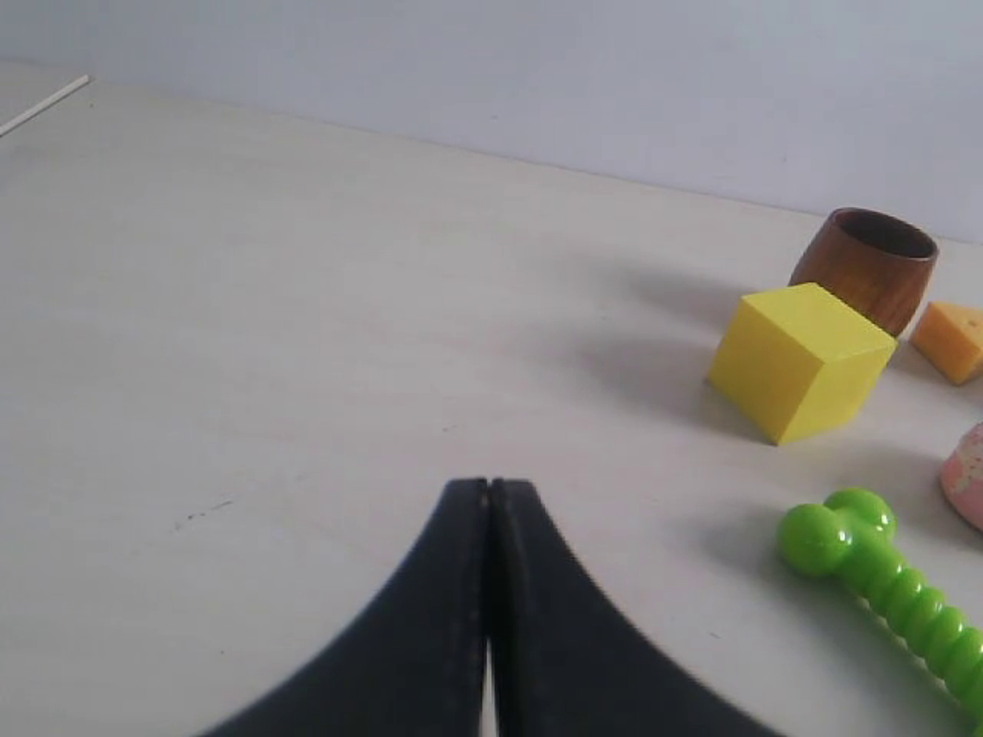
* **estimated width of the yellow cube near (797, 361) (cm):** 8.4
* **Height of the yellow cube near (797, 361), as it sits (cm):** 6.1
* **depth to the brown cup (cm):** 44.6
